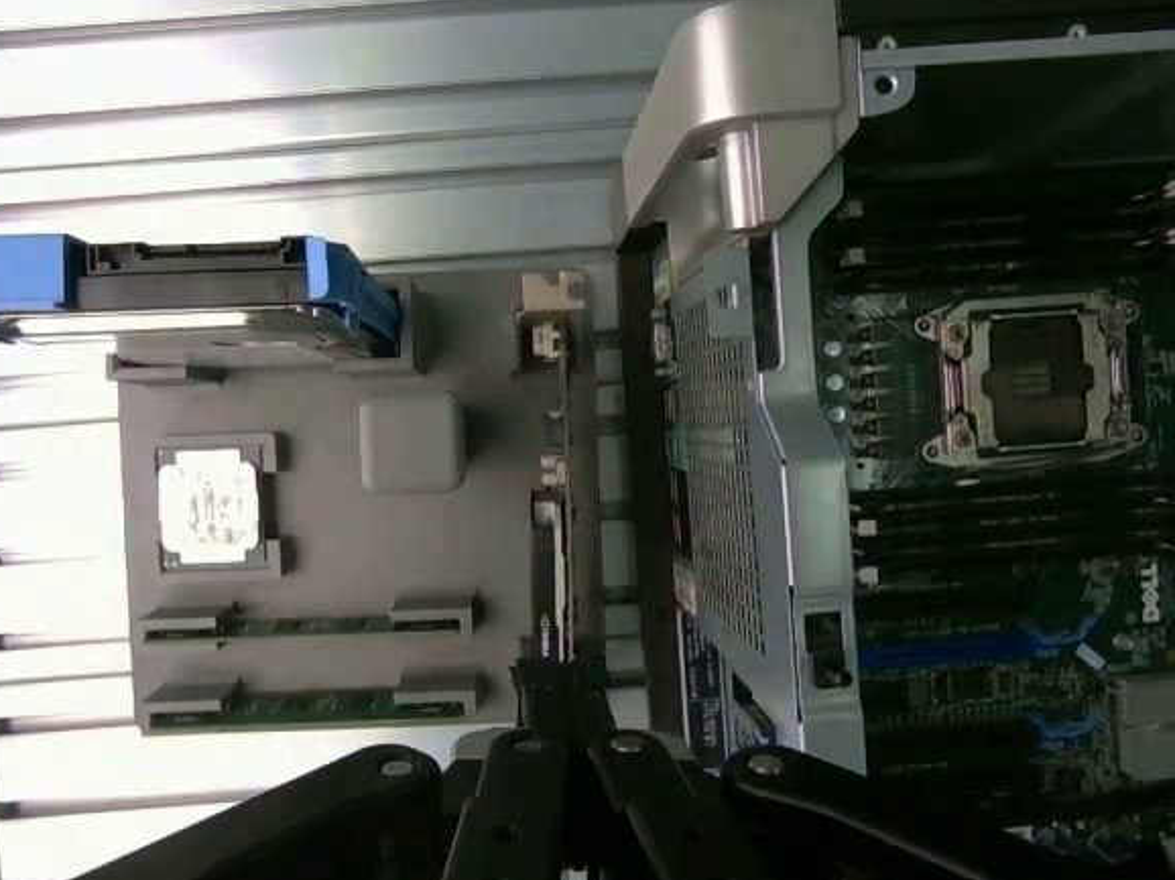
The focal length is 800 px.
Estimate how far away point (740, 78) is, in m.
0.20
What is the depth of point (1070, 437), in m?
0.35
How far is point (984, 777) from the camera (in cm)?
35.6
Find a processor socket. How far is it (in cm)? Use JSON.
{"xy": [1033, 366], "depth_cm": 35.3}
